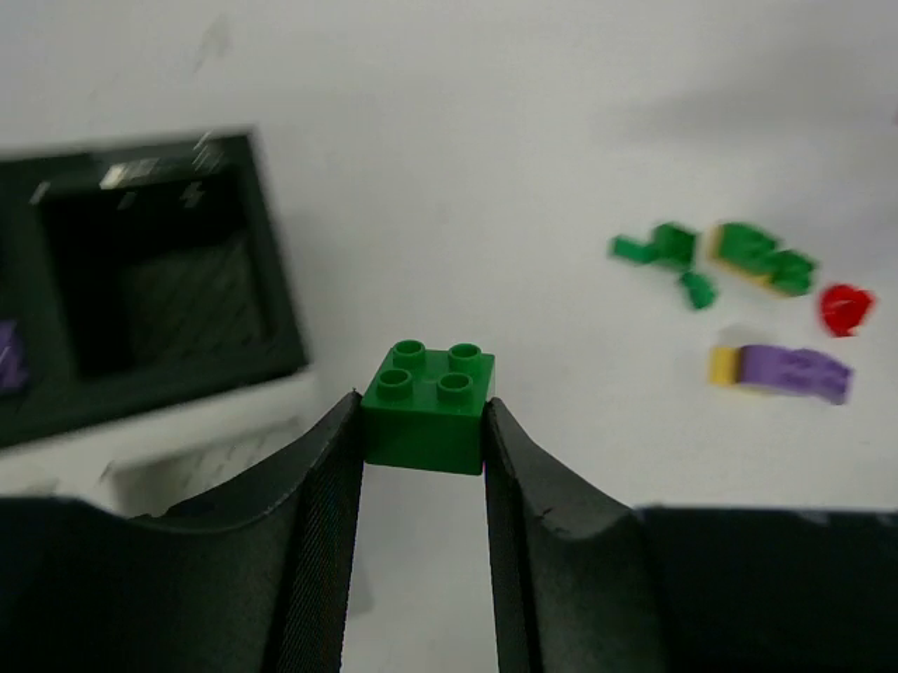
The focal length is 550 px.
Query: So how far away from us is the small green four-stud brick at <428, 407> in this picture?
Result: 13.7cm, roughly.
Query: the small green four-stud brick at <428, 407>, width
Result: I'd put it at 3.1cm.
